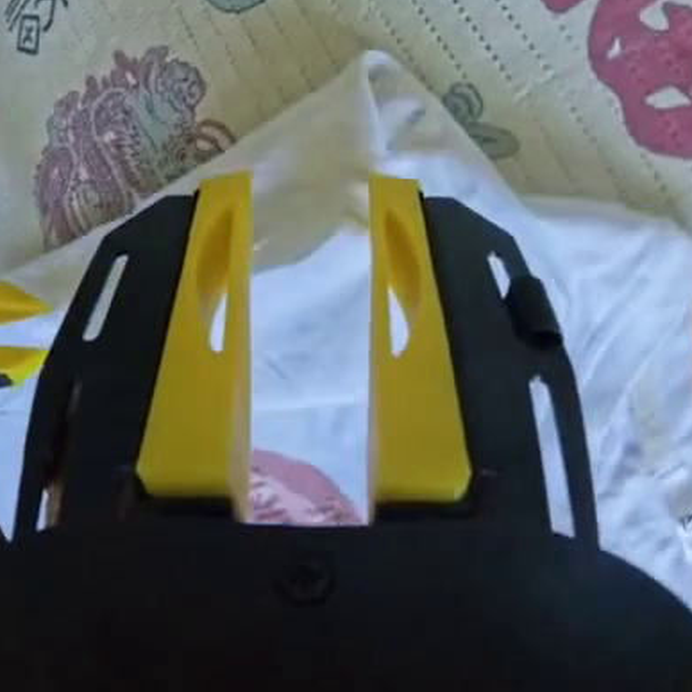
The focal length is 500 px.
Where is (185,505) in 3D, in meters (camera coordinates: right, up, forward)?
(-0.021, -0.022, 0.065)

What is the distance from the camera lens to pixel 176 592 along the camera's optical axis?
5.2 centimetres

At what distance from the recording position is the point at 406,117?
0.143 m

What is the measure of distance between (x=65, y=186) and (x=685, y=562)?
314 millimetres

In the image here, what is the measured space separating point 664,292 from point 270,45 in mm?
156

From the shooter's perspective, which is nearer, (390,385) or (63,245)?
(390,385)

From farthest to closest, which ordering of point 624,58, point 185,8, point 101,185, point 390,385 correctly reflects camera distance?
point 101,185 → point 185,8 → point 624,58 → point 390,385

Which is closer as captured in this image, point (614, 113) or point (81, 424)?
point (81, 424)

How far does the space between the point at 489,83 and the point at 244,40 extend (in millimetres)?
93

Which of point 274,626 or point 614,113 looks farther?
point 614,113

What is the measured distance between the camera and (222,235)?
0.094 metres

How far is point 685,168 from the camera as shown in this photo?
0.402 feet

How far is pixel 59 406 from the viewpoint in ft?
0.227

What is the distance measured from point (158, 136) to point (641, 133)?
0.594 ft

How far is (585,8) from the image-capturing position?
0.115 metres

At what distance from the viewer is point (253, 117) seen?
0.552ft

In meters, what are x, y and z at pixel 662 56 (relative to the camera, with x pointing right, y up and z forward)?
(0.096, 0.077, 0.113)

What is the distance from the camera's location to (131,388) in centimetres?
7.2

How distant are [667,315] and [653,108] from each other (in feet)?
0.203

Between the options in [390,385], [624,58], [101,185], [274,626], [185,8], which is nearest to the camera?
[274,626]

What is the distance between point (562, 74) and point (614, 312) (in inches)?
2.87

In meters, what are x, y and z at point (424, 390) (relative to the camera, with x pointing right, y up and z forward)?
(0.012, -0.007, 0.075)

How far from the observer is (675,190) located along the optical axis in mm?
126
